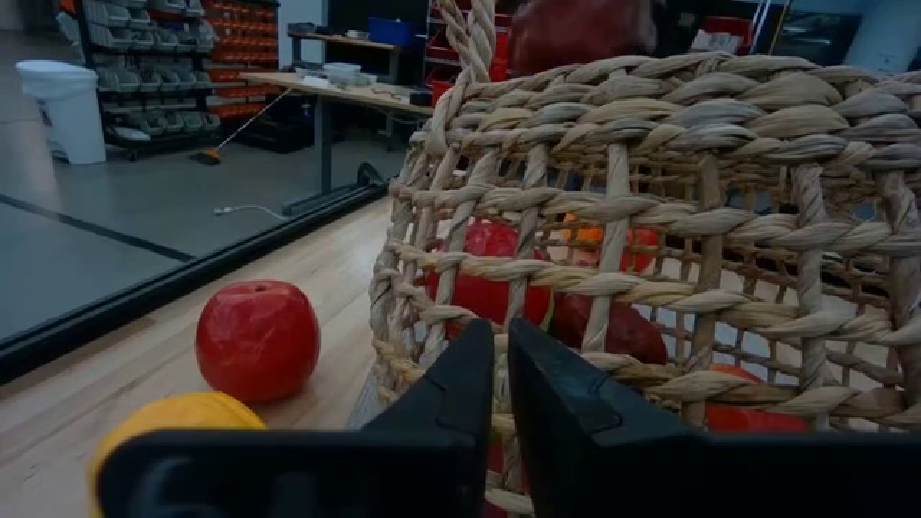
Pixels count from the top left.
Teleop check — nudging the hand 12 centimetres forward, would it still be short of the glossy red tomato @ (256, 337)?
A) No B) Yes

B

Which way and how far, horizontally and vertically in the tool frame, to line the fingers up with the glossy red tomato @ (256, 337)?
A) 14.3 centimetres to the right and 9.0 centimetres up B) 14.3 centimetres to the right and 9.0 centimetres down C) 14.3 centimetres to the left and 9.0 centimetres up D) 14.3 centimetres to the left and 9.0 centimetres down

D

